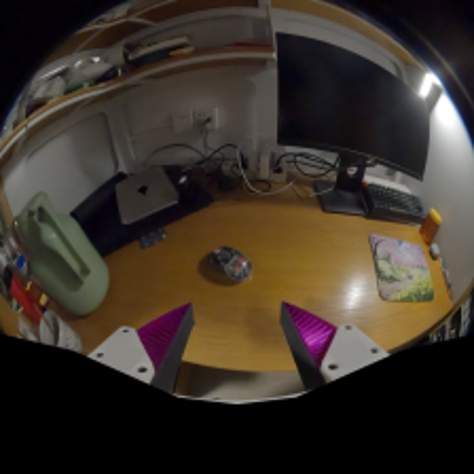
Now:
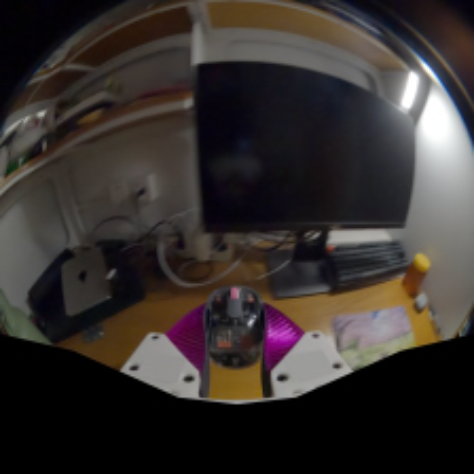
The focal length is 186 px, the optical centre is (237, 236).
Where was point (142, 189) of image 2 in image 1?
[209, 118]
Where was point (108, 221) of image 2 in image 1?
[166, 148]
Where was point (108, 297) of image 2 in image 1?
[175, 202]
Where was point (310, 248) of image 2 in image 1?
[350, 180]
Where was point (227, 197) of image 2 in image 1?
[299, 121]
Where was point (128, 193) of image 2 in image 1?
[192, 121]
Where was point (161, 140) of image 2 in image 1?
[229, 81]
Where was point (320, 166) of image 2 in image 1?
[362, 113]
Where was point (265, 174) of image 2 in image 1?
[327, 110]
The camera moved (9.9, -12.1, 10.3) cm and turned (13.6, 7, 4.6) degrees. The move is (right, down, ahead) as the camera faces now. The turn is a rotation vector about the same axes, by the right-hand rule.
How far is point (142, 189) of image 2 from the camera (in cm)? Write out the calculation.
In image 1: (209, 118)
Lens distortion: too large to triangulate
Depth ≈ 52.0 cm
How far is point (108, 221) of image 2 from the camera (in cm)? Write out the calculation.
In image 1: (166, 148)
Lens distortion: too large to triangulate
Depth ≈ 60.8 cm
